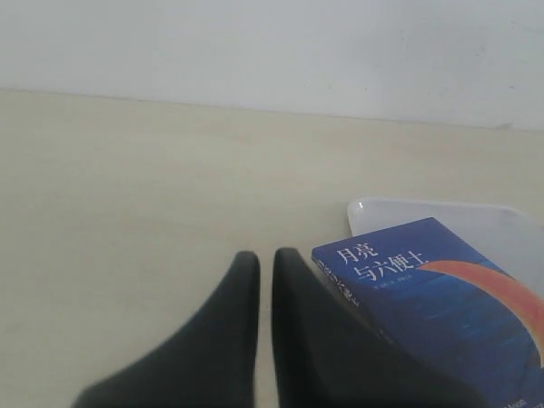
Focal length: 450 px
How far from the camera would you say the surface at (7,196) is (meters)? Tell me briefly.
Measured from the camera, the surface at (7,196) is 0.450m away.
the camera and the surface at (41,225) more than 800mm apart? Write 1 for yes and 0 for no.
0
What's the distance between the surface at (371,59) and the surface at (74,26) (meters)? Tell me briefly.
As the crow flies, the surface at (371,59) to the surface at (74,26) is 0.416m.
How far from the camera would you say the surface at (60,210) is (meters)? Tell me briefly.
Measured from the camera, the surface at (60,210) is 0.439m away.
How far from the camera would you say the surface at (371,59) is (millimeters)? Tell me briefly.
From where the picture was taken, the surface at (371,59) is about 631mm away.
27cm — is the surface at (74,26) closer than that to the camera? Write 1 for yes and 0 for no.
0
